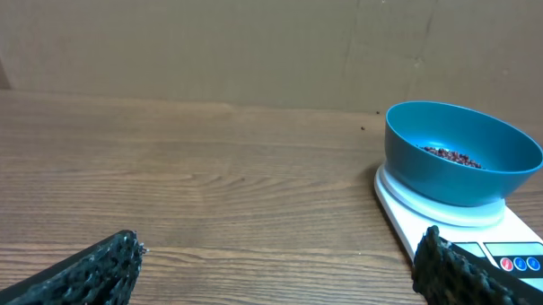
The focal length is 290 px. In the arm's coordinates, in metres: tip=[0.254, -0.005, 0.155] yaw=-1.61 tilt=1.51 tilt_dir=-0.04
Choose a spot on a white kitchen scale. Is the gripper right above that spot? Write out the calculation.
White kitchen scale: pixel (486, 229)
Going straight down, the gripper lands: below the image
Offset right in the image ≈ 0.238 m
Offset up in the image ≈ 0.164 m
Image right, in the arm's axes = (cos(yaw), sin(yaw)) = (cos(-1.61), sin(-1.61)) = (-0.039, -0.999)
Image up, in the arm's axes = (-sin(yaw), cos(yaw)) = (0.999, -0.039)
Move = offset right × image right + offset up × image up = 0.238 × (-0.039, -0.999) + 0.164 × (0.999, -0.039) = (0.155, -0.244) m
Goal = tip + move = (0.254, -0.005) + (0.155, -0.244) = (0.409, -0.249) m
Length of the move = √(0.155² + (-0.244)²) = 0.289 m
Lined up (within 0.02 m)? 0.289 ≥ 0.02, so no
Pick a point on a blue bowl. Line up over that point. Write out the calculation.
Blue bowl: pixel (436, 125)
Going straight down, the gripper lands: below the image
Offset right in the image ≈ 0.229 m
Offset up in the image ≈ 0.313 m
Image right, in the arm's axes = (cos(yaw), sin(yaw)) = (cos(-1.61), sin(-1.61)) = (-0.039, -0.999)
Image up, in the arm's axes = (-sin(yaw), cos(yaw)) = (0.999, -0.039)
Move = offset right × image right + offset up × image up = 0.229 × (-0.039, -0.999) + 0.313 × (0.999, -0.039) = (0.304, -0.241) m
Goal = tip + move = (0.254, -0.005) + (0.304, -0.241) = (0.558, -0.246) m
Length of the move = √(0.304² + (-0.241)²) = 0.388 m
Already lined up (within 0.02 m)? 0.388 ≥ 0.02, so no
